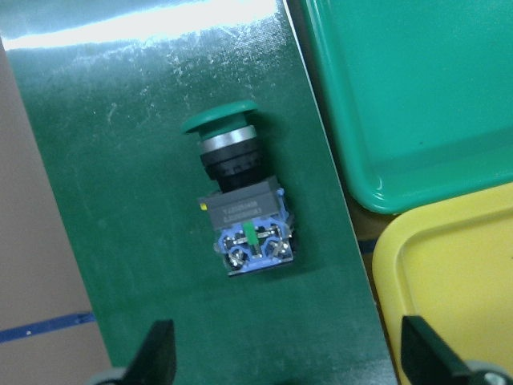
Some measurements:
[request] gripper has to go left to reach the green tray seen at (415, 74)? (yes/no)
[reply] No.
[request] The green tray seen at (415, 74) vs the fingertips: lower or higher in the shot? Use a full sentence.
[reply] The green tray seen at (415, 74) is higher in the shot.
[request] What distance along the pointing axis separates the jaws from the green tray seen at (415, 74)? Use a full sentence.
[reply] For the fingertips to be even with the green tray seen at (415, 74), the arm must advance 95 millimeters.
